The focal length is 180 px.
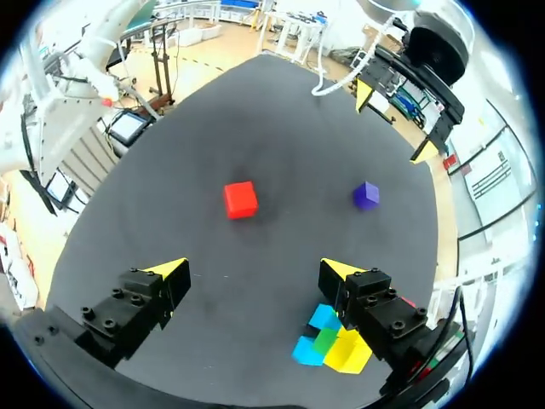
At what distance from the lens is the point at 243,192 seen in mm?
191

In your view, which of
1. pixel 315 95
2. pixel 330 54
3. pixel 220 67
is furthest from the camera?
pixel 330 54

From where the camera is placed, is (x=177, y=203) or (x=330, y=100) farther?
(x=330, y=100)

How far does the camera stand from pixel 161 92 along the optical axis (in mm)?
1173

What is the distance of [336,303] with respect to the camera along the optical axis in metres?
0.078

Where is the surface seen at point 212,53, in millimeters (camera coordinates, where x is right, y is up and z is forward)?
(-648, 1950, 1765)

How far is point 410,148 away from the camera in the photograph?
40.5 cm

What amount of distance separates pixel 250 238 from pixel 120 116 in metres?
1.008

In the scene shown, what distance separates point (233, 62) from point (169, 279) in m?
2.363

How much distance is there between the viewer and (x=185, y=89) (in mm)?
1346

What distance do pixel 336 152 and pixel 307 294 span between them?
0.238 m

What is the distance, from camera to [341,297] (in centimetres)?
7.4

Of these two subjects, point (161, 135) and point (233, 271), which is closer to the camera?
point (233, 271)

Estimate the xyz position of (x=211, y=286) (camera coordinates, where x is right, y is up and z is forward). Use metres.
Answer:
(-0.053, -0.096, 0.173)

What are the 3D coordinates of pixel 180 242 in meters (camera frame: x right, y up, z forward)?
(-0.090, -0.049, 0.183)

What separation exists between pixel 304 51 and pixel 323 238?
315.3 cm

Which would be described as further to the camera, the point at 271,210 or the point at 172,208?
the point at 271,210

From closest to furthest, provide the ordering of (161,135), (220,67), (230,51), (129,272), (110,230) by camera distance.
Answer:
(129,272) < (110,230) < (161,135) < (220,67) < (230,51)

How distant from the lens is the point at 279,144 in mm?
268

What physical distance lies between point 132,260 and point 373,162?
17.10 inches

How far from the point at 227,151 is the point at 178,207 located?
4.05 inches

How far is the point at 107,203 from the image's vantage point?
17.4cm

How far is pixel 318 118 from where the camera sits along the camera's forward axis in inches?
12.67
